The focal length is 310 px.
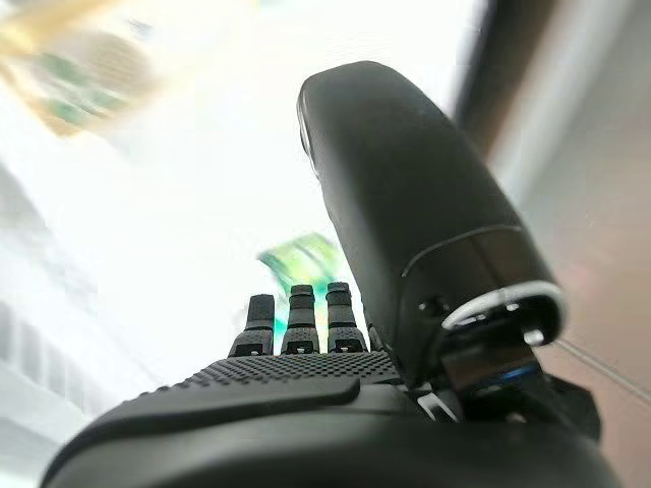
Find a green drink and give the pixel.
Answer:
[298, 260]

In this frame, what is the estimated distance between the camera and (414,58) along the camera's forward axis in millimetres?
279
